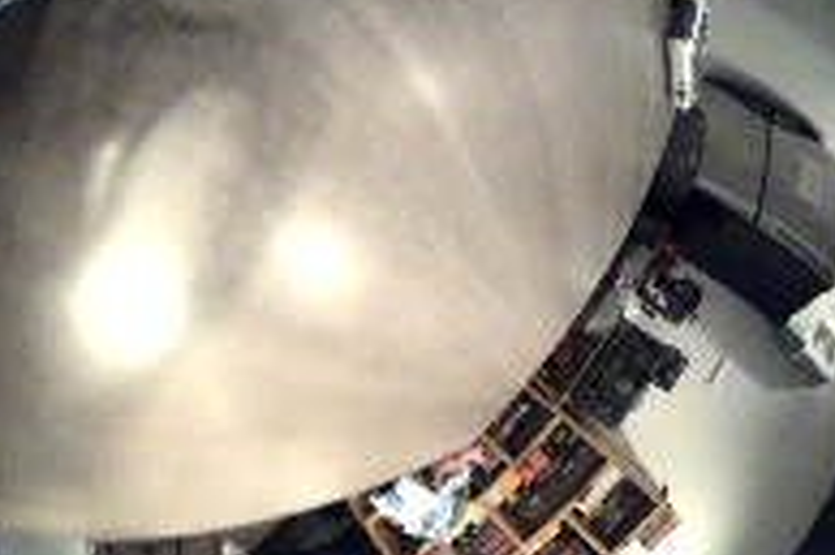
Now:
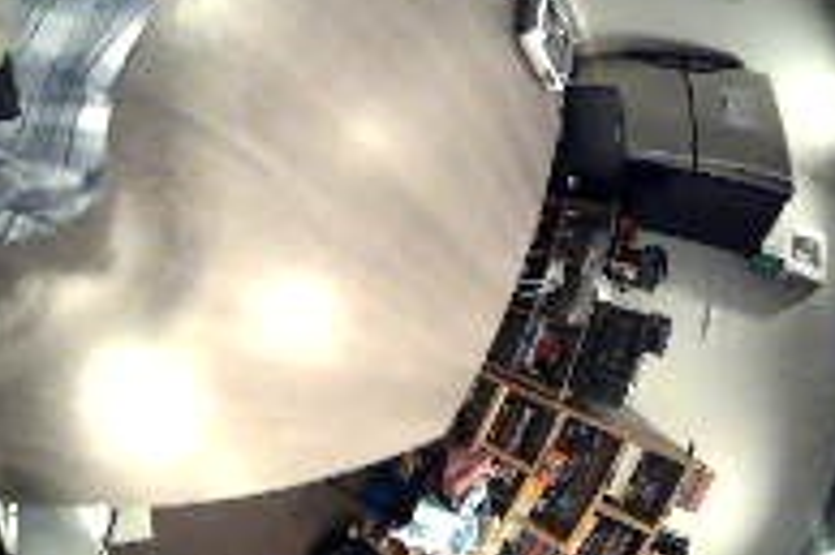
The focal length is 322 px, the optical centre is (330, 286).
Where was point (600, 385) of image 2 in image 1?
[601, 401]
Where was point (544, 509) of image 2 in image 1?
[514, 505]
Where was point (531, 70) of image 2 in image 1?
[667, 78]
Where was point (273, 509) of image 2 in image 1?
hidden
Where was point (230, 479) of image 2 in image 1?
[259, 508]
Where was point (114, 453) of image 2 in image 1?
[121, 499]
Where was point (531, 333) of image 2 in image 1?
hidden
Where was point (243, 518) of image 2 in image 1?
hidden
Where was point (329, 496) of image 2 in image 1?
hidden
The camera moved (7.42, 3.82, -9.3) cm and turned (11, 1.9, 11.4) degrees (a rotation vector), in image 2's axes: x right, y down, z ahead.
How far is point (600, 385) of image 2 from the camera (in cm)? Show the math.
In image 1: (601, 401)
Lens distortion: too large to triangulate
Depth ≈ 149.1 cm
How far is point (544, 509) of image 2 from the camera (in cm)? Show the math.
In image 1: (514, 505)
Lens distortion: too large to triangulate
Depth ≈ 145.4 cm
